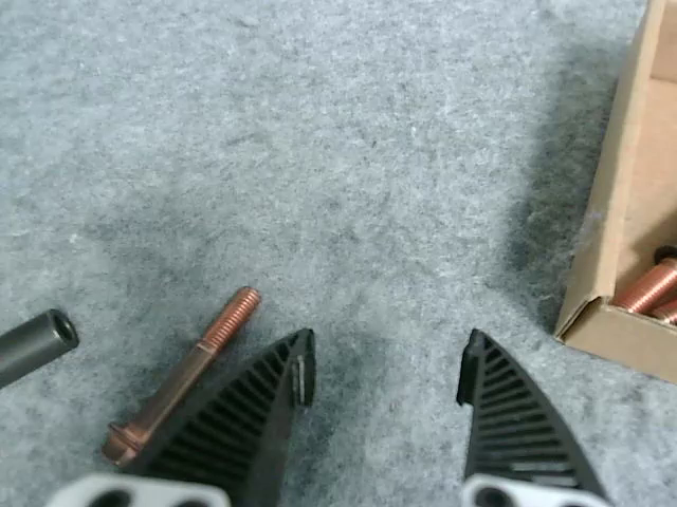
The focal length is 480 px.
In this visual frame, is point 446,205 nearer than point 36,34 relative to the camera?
Yes

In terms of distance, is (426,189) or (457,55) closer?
(426,189)

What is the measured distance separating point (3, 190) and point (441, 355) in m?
0.21

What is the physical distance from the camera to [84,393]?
170 millimetres

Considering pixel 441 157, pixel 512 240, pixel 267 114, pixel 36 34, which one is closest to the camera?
pixel 512 240

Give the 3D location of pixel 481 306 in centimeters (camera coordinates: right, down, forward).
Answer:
(4.8, 2.0, 17.4)

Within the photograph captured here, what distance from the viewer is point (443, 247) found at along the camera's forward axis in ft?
0.61

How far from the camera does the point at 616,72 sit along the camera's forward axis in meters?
0.23

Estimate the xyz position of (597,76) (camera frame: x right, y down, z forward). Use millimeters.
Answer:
(117, -84, 228)

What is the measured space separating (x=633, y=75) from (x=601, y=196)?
5.4 centimetres

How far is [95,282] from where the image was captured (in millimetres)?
191

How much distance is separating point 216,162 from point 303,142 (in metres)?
0.04

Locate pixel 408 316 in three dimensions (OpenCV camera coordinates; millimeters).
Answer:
(21, 23, 174)

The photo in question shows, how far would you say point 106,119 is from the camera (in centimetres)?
23.7

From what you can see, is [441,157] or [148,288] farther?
[441,157]

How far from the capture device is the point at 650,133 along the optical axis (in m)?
0.21

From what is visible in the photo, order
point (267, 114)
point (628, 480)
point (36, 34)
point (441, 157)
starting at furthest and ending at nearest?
point (36, 34) > point (267, 114) > point (441, 157) > point (628, 480)

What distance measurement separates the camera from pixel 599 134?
0.21m

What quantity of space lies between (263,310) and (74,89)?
170mm

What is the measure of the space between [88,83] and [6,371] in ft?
0.51

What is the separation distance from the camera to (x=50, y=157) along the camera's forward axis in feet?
0.74

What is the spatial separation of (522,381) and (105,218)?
18.2cm

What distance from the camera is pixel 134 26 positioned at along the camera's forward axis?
0.899 feet
